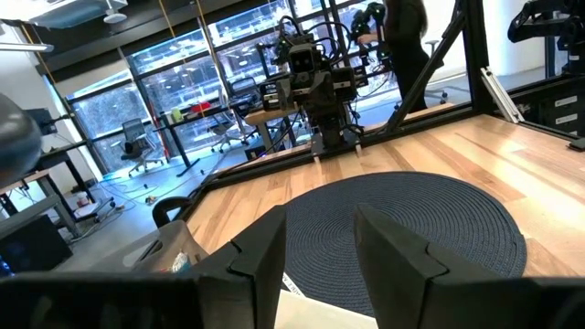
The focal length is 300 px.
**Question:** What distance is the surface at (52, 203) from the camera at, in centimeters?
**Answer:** ~300.1 cm

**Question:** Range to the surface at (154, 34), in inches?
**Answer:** ~160.7 in

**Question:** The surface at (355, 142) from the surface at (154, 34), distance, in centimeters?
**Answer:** ~433.9 cm

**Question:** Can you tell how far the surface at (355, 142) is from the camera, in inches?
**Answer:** ~29.0 in

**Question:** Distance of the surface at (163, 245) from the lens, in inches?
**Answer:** ~17.7 in

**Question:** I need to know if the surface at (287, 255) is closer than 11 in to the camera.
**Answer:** no

